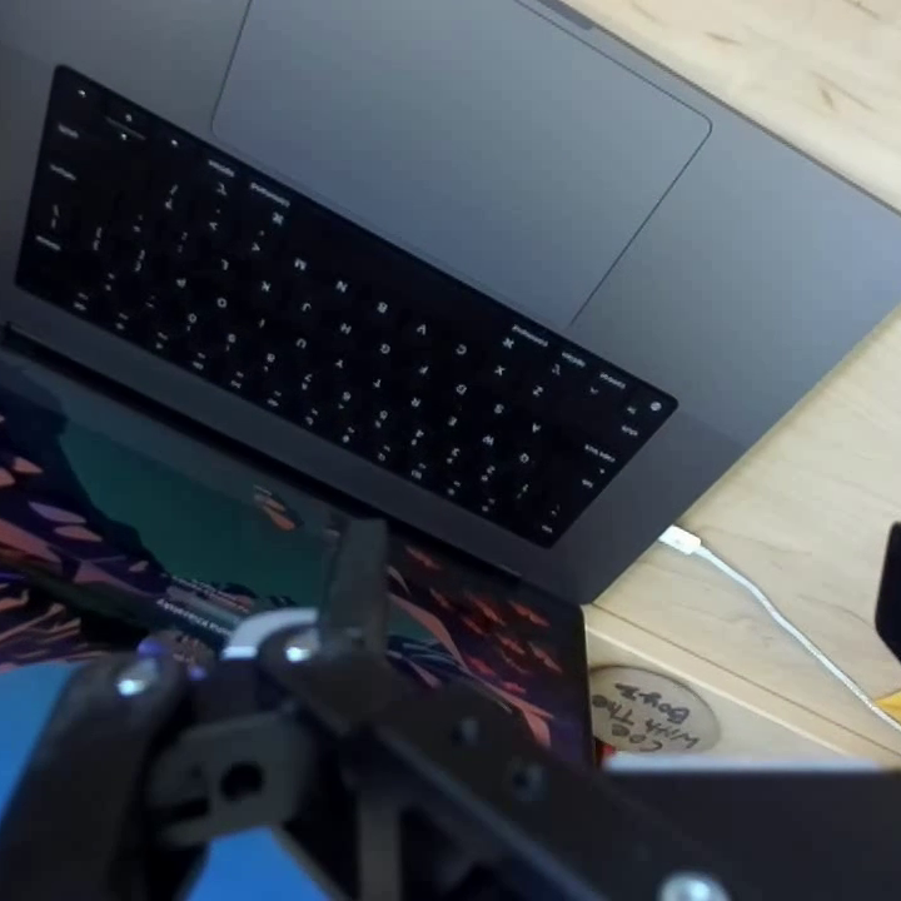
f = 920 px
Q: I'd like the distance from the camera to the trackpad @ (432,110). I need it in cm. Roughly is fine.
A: about 33 centimetres
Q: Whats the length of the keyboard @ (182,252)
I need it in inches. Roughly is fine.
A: about 11 inches
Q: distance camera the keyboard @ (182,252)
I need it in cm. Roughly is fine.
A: about 38 centimetres
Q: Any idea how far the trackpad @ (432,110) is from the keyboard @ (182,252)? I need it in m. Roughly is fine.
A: about 0.13 metres
